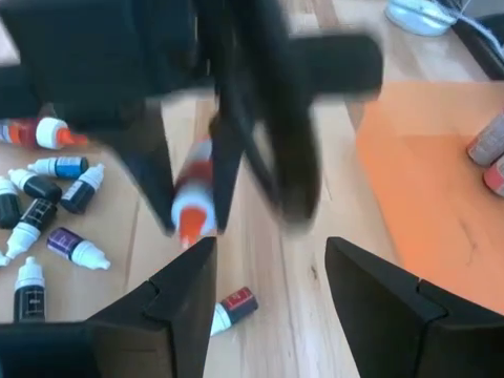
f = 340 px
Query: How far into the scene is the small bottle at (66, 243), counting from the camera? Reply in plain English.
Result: The small bottle at (66, 243) is at a depth of 25.1 cm.
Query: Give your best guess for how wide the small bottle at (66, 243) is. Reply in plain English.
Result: From the image, the width of the small bottle at (66, 243) is estimated at 1.8 cm.
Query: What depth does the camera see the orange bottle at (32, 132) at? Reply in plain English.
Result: The orange bottle at (32, 132) sits 29.6 cm from the camera.
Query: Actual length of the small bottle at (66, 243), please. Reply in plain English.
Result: Judging from the image, the small bottle at (66, 243) is about 5.0 cm long.
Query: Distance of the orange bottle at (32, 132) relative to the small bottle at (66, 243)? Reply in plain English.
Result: The 3D distance between the small bottle at (66, 243) and the orange bottle at (32, 132) comes to 11.3 cm.
